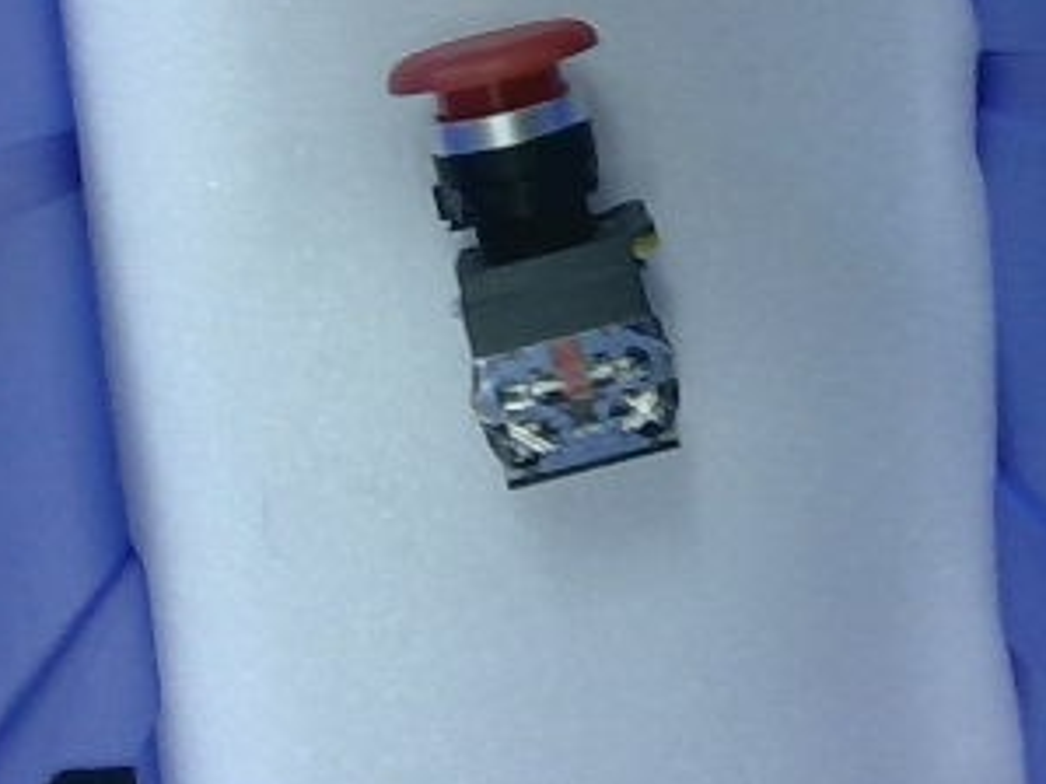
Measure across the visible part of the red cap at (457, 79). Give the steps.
Physical size ≈ 3.2 cm
Edge pixels: (394, 94), (575, 54)
Size in pixels = √((575 - 394)² + (94 - 54)²) = 185 px
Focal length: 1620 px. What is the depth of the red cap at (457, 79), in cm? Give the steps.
Depth = focal length · physical size / size in pixels = 1620 · 3.2 / 185 = 28.0 cm
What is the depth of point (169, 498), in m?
0.319
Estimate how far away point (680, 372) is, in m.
0.315
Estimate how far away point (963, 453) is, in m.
0.316
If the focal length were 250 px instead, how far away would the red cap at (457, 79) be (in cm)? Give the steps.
Depth = focal length · physical size / size in pixels = 250 · 3.2 / 185 = 4.3 cm
